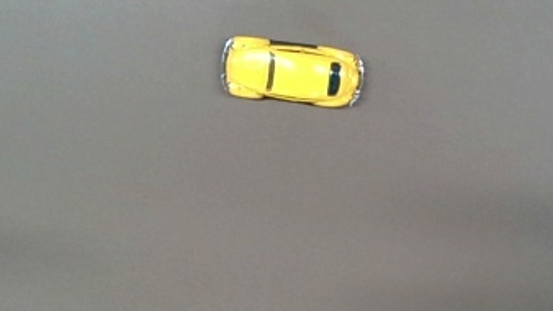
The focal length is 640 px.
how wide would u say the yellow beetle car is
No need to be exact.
2 inches

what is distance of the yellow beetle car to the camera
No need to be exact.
19 inches

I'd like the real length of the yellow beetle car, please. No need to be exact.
4 inches

